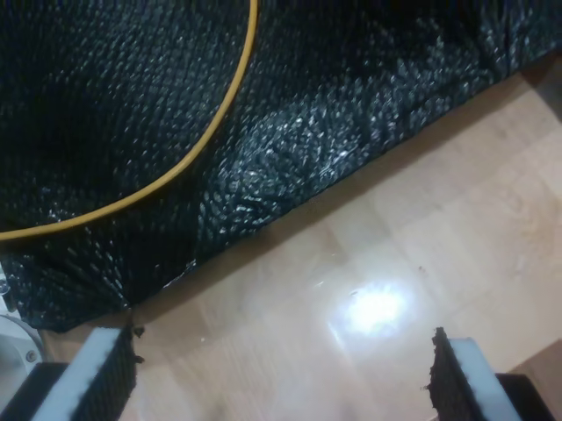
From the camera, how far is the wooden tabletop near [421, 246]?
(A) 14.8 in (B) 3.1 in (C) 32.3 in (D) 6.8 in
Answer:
(A) 14.8 in
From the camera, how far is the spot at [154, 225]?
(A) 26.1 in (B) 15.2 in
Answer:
(B) 15.2 in
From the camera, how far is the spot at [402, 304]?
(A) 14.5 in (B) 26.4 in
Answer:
(A) 14.5 in
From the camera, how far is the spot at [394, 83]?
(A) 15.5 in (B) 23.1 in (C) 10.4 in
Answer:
(A) 15.5 in
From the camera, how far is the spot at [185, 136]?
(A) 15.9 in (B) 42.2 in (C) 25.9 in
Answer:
(A) 15.9 in
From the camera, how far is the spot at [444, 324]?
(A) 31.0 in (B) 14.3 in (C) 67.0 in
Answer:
(B) 14.3 in
